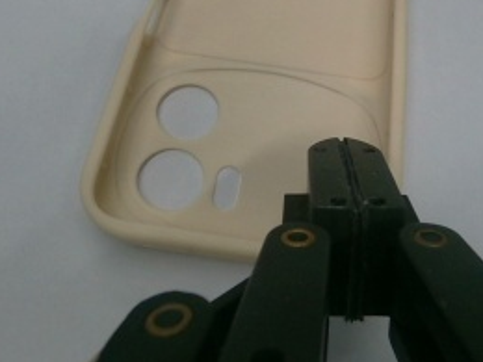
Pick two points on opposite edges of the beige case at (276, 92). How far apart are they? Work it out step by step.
Real size ≈ 8.1 cm
Endpoints: (112, 89), (403, 95)
Size in the image = sqrt((403 - 112)^2 + (95 - 89)^2) = 291 px
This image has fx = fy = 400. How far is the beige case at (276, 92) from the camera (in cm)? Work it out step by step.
Distance = focal length * real size / size in the image = 400 * 8.1 / 291 = 11.1 cm
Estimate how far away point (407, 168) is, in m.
0.119
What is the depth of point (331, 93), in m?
0.112
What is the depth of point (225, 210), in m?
0.096
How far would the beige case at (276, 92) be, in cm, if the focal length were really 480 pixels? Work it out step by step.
Distance = focal length * real size / size in the image = 480 * 8.1 / 291 = 13.4 cm
